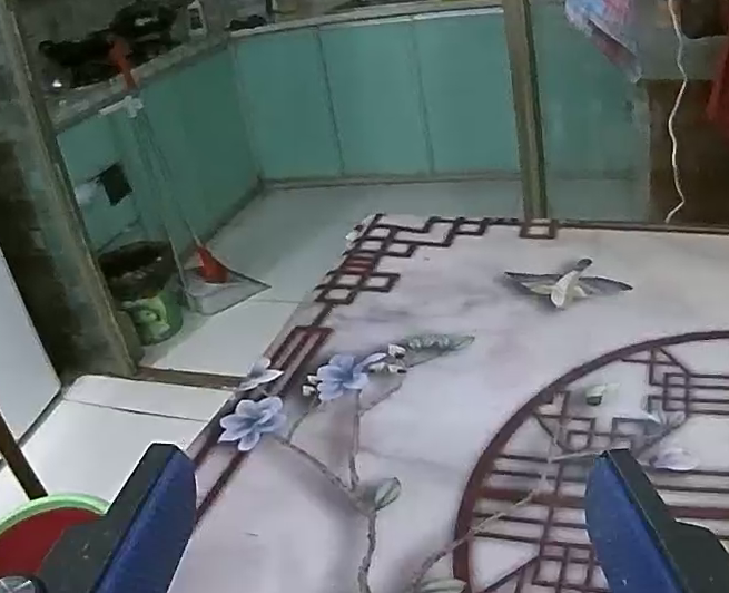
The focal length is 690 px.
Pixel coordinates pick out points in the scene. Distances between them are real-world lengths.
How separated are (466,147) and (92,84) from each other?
59.44 inches

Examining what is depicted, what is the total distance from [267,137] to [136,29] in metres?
0.794

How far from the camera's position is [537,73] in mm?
1185

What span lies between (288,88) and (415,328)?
2434 millimetres

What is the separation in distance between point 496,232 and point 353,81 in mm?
2150

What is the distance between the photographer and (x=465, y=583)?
400 mm

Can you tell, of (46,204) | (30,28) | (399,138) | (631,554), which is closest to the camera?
(631,554)

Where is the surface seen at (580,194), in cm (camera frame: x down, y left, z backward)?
(-20.3, -43.2, -131.8)

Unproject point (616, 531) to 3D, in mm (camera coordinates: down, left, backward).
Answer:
(39, -42, -105)

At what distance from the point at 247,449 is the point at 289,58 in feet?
8.294

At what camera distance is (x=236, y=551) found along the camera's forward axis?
1.485 feet

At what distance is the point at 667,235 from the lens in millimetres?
720

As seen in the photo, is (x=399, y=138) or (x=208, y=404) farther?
(x=399, y=138)

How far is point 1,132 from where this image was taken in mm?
1694

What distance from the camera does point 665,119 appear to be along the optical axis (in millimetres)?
1134

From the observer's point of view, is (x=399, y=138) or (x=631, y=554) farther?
(x=399, y=138)

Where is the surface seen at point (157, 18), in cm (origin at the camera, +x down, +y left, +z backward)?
(-114.6, 86.6, -259.7)

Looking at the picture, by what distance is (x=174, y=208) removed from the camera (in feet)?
8.094

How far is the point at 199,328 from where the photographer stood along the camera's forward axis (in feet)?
7.223

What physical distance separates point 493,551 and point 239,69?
9.215ft

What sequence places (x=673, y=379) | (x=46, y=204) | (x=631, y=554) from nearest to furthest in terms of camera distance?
1. (x=631, y=554)
2. (x=673, y=379)
3. (x=46, y=204)

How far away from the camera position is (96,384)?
202.9 cm

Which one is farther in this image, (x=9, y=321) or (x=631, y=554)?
(x=9, y=321)
